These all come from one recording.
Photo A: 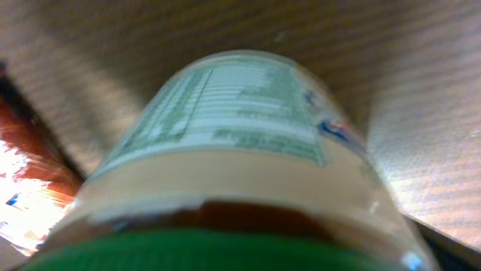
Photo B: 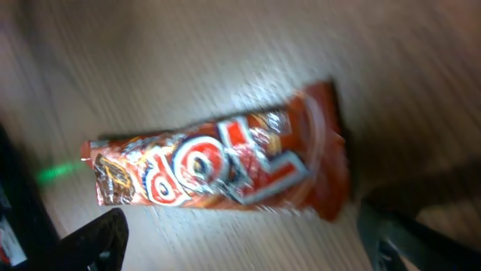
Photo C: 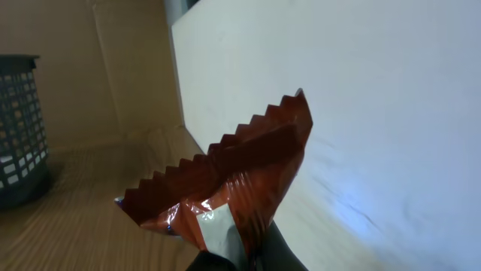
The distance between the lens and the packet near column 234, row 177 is 8.3 centimetres.
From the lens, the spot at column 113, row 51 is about 76.5 centimetres away.
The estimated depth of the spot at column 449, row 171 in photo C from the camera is 11.7 centimetres.
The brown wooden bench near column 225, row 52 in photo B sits 11.1 centimetres from the camera.
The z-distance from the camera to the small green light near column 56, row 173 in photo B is 23.4 centimetres.
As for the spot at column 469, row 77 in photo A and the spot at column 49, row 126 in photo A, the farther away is the spot at column 49, row 126 in photo A.
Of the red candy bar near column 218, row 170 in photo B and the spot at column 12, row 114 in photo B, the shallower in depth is the red candy bar near column 218, row 170 in photo B.
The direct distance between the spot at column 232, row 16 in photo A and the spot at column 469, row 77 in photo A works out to 7.5 centimetres.
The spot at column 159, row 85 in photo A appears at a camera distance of 8.3 centimetres.
